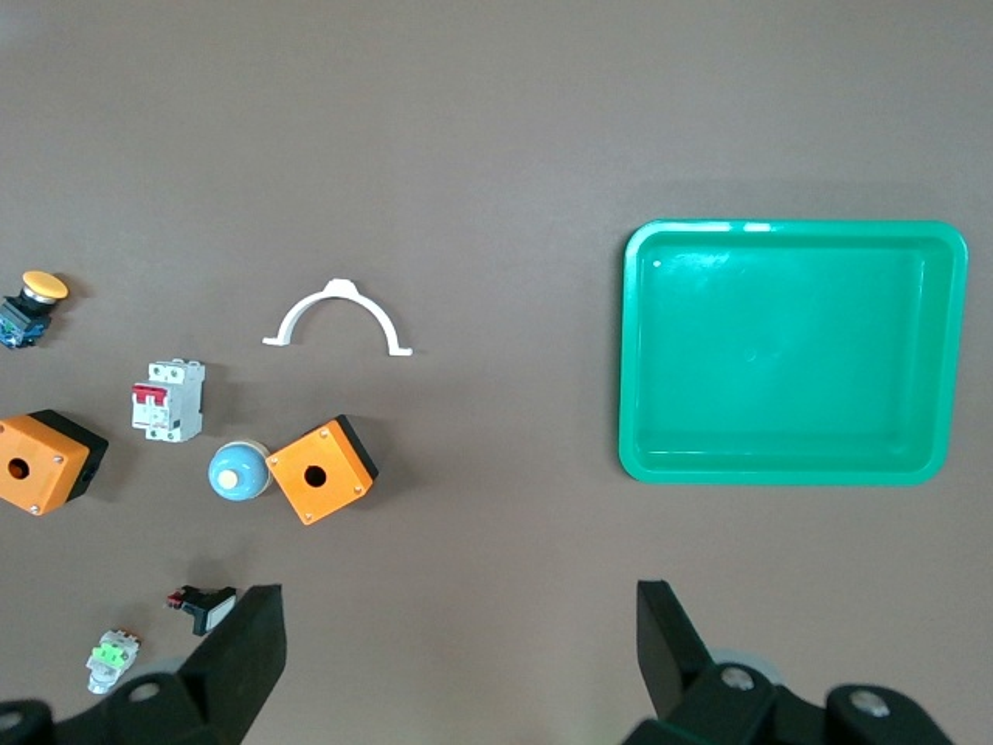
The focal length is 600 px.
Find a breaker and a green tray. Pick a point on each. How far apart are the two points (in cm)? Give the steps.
Breaker: at (166, 399), depth ≈ 57.7 cm
Green tray: at (792, 345), depth ≈ 62.1 cm
Difference in the image plane ≈ 62.8 cm
Depth difference = 62.1 - 57.7 = 4.4 cm
Straight-line distance = sqrt(difference in the image plane^2 + depth difference^2) = sqrt(62.8^2 + 4.4^2) = 63.0 cm
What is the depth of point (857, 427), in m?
0.631
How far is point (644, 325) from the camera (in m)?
0.622
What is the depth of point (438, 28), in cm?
58.6
